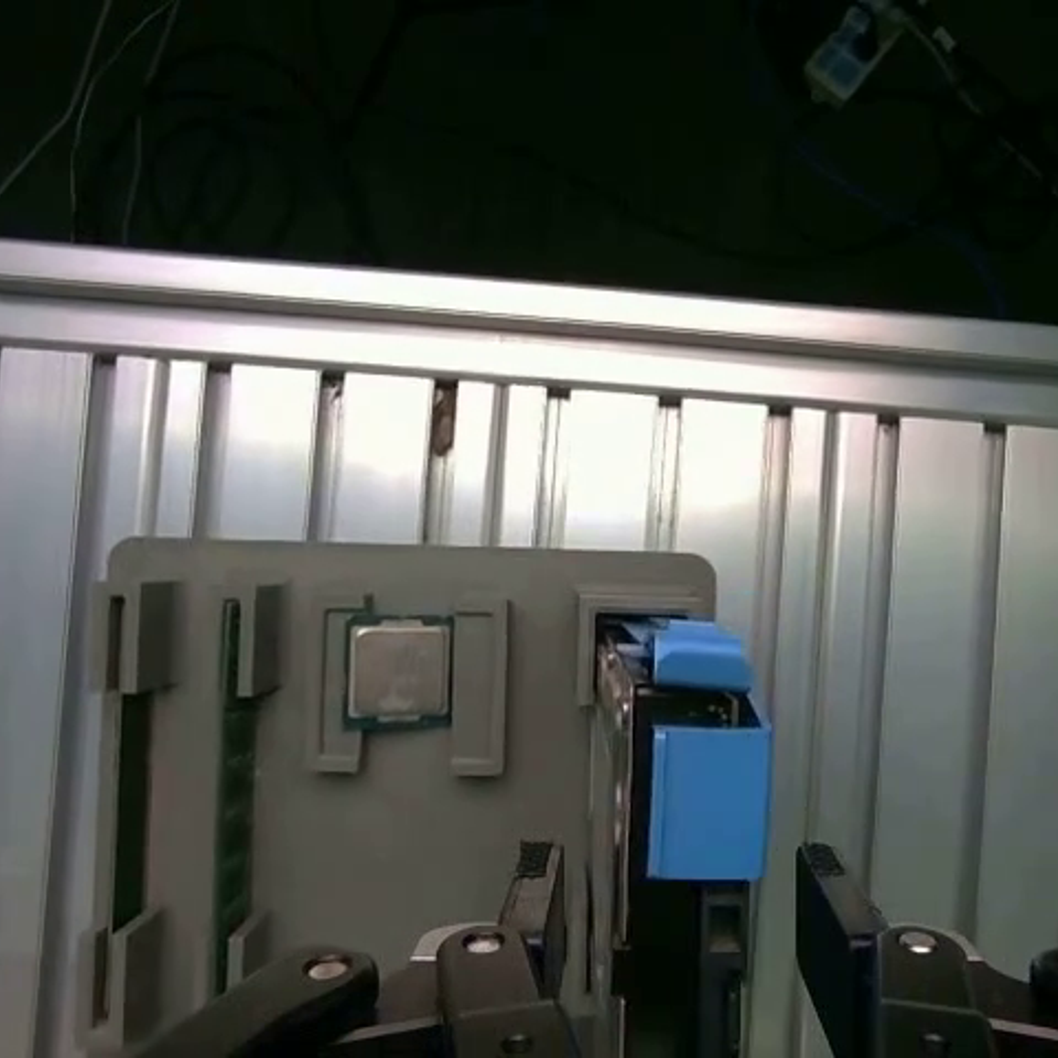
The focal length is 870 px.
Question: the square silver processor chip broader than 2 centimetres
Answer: yes

